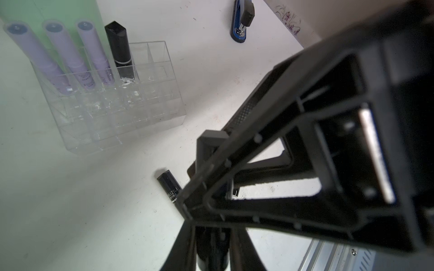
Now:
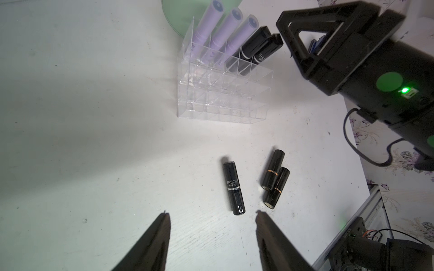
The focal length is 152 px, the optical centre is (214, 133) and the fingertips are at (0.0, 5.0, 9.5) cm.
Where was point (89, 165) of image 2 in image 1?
out of view
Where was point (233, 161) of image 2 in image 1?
[168, 170]
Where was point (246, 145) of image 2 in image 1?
[185, 144]
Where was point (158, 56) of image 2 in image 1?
[41, 105]
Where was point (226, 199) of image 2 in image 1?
[175, 211]
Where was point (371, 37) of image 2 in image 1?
out of view
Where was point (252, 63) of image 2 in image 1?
[133, 64]
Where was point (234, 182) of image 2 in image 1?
[172, 192]
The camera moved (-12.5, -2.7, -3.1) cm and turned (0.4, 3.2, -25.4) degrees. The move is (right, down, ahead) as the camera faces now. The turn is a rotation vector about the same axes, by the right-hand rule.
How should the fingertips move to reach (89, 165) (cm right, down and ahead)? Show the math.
Same point in image 1: out of view, so can't triangulate
Depth by eye ≈ 16.6 cm
Right of the camera ≈ -13.6 cm
Down from the camera ≈ 3.2 cm
From the fingertips = (right, down, depth) − fingertips = (-13.6, 3.2, 16.6) − (0.0, 5.0, 9.5) = (-13.6, -1.8, 7.1) cm
Is that point where the fingertips would close? no
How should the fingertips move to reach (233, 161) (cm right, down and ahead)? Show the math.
Same point in image 1: (168, 170)
Lens distortion: small
Corrected for the turn = (168, 170) rotated by (-0.4, -3.2, 25.4) degrees = (147, 146)
Shift in x = 147 − 233 = -86 px
Pixels from centre = 147 − 214 = -67 px
Depth = (focal length × move right − pixels from centre × move ahead) ÷ shift = (152 × (-12.5) − (-67) × (-3.1)) ÷ (-86) = (-1900 − 207.7) ÷ (-86) = -2107.7 ÷ (-86) = 24.5 cm
Right of the camera ≈ 3.1 cm
Down from the camera ≈ 4.3 cm
From the fingertips = (right, down, depth) − fingertips = (3.1, 4.3, 24.5) − (0.0, 5.0, 9.5) = (3.1, -0.7, 15.0) cm
Is that point where the fingertips would close? no
